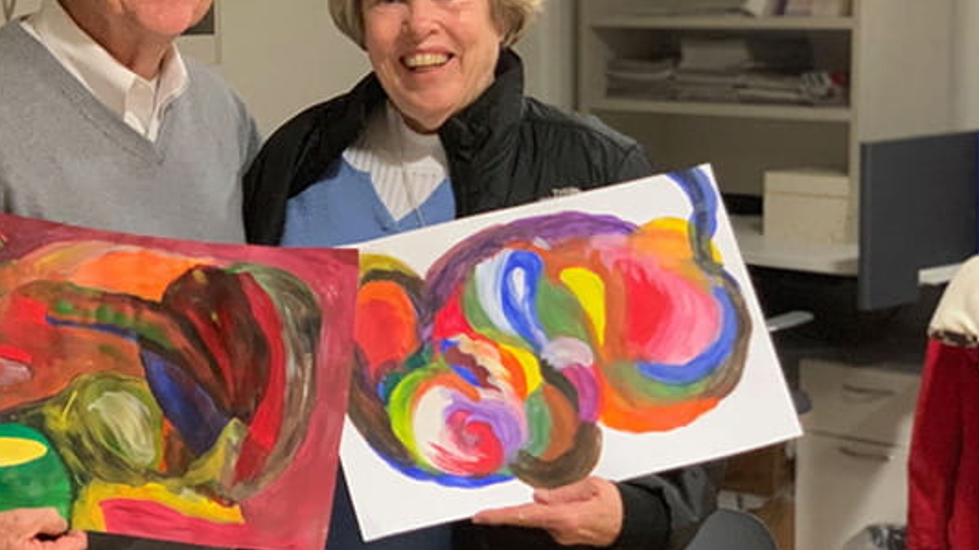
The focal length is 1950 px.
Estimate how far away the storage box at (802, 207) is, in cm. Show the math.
Endpoints: (762, 206), (853, 206)
Physical size ≈ 21.8 cm
Size in pixels = 853 − 762 = 91 px
Depth = focal length × physical size ÷ size in pixels = 1950 × 21.8 ÷ 91 = 467.1 cm
